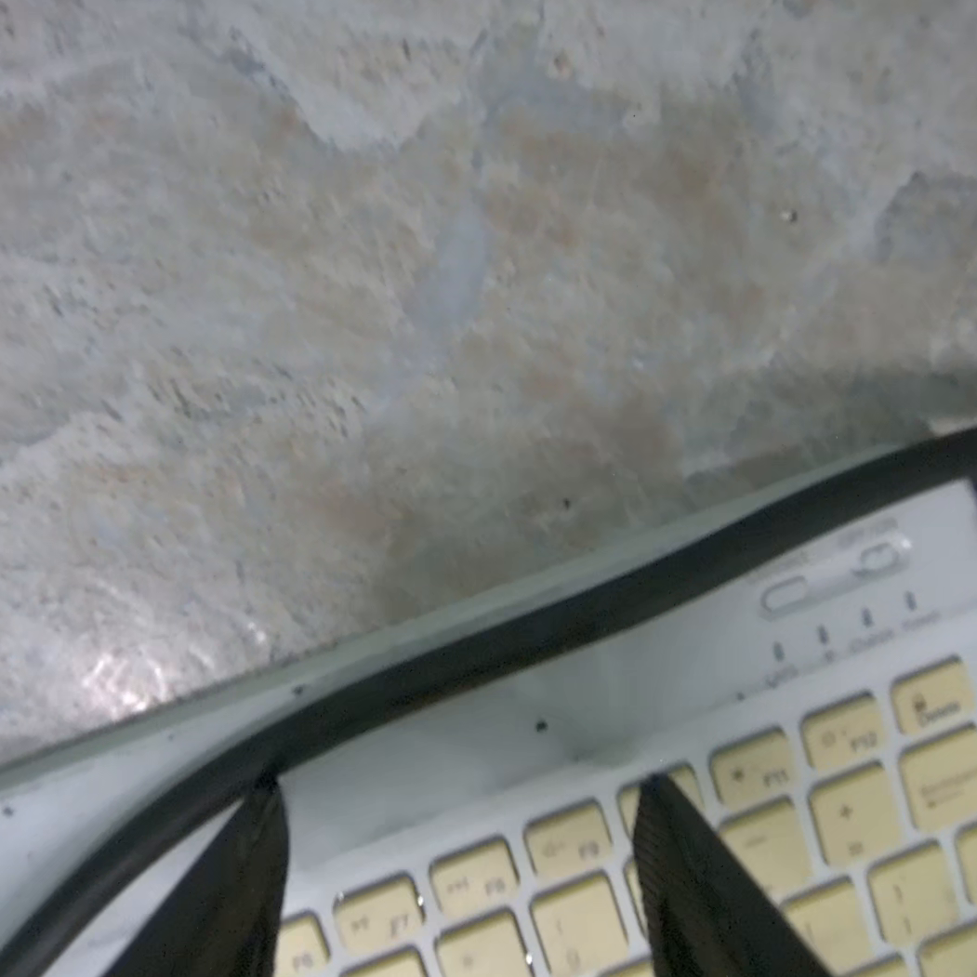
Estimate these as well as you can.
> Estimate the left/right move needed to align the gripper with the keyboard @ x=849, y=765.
Right: 72 mm
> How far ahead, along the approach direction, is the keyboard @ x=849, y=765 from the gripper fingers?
16 mm
